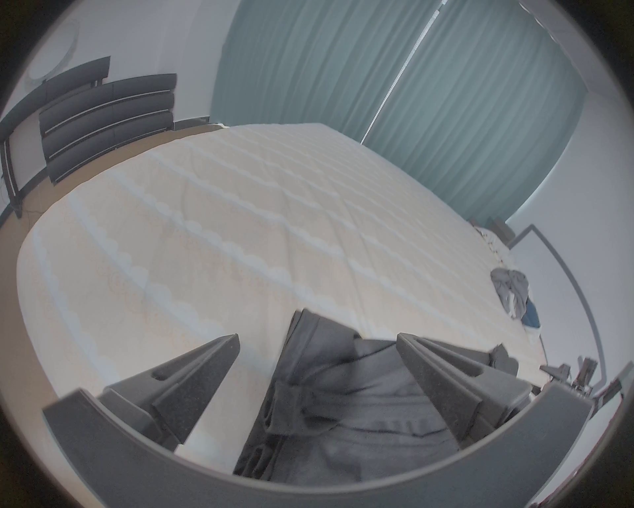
- further back: pixel [222, 272] or pixel [169, 353]: pixel [222, 272]
- pixel [243, 187] camera distance: 24.6 centimeters
- pixel [379, 387] → pixel [243, 187] length: 30.6 centimeters
- estimated depth of pixel [317, 103]: 119.0 centimeters
- pixel [457, 267] minus pixel [379, 387] depth: 26.8 centimeters
- camera range to pixel [286, 390]: 10.3 centimeters
- range pixel [222, 272] to pixel [457, 267]: 54.3 centimeters
